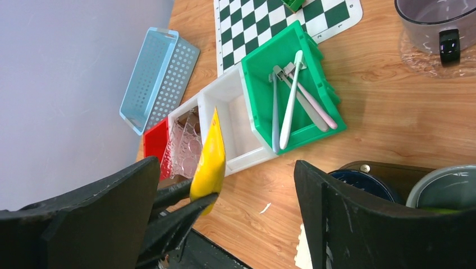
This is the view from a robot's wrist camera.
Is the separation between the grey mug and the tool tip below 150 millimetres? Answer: no
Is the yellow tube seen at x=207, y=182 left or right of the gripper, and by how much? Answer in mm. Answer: left 19 millimetres
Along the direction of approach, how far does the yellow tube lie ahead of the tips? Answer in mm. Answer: 21 millimetres
